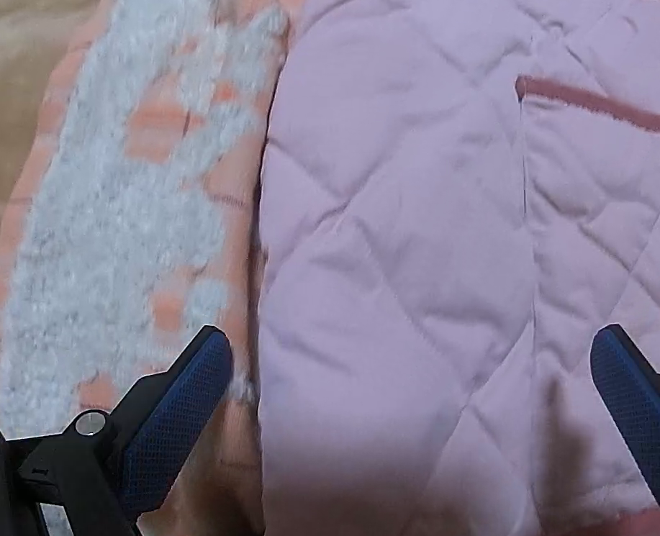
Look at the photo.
Operator: Depth-wise, which is further back, the point at x=543, y=75 or the point at x=206, y=428? Answer in JSON.
Robot: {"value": "point at x=543, y=75"}
Operator: Depth reading at the point at x=312, y=137? (in centimeters) Answer in JSON.
Robot: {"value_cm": 13.1}
Operator: Now determine: the point at x=68, y=107 or the point at x=564, y=315, which is farther from the camera? Answer in JSON.
Robot: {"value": "point at x=68, y=107"}
Operator: What depth would a depth sensor at the camera report for the point at x=485, y=429? (in centimeters) Answer in JSON.
Robot: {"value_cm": 12.0}
Operator: Along the viewing direction, how far away is the point at x=90, y=385? (in centimeters) Answer in JSON.
Robot: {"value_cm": 13.9}
Operator: Tell me how far it is between the point at x=485, y=429 and the point at x=543, y=75. (in centimeters) Answer in JSON.
Robot: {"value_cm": 14.1}
